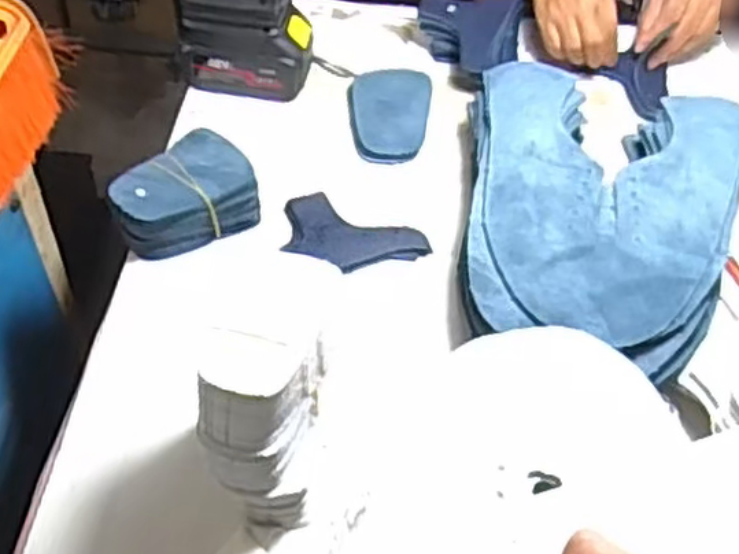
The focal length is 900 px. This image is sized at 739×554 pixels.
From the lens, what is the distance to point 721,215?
2.272 ft

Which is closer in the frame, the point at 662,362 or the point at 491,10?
the point at 662,362

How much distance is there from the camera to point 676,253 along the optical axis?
0.66 meters

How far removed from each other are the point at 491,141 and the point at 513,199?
0.223 ft

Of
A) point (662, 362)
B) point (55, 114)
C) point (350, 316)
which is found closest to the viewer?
point (662, 362)

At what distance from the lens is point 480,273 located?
65.0 cm

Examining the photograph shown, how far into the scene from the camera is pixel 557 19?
874mm

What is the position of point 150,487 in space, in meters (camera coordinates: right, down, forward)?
(-0.144, 0.138, 0.589)

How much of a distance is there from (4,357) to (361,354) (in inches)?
16.23

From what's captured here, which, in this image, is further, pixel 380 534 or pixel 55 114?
pixel 55 114

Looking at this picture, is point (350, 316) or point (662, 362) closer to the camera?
point (662, 362)

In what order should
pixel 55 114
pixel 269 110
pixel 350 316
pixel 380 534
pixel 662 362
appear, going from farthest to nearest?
pixel 269 110 > pixel 55 114 > pixel 350 316 > pixel 662 362 > pixel 380 534

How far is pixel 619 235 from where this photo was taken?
676mm

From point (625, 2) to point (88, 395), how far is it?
0.75m

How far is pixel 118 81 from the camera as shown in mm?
2313

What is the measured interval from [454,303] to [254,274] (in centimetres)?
15.9

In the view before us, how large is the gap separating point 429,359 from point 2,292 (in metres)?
0.45

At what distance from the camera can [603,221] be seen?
0.69 meters

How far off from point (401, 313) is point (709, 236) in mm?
237

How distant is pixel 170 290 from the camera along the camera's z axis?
0.69 meters

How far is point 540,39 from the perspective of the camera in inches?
35.08

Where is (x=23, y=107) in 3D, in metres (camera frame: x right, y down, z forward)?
(-0.278, -0.136, 0.728)

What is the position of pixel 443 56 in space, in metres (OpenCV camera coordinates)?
(0.075, -0.223, 0.924)
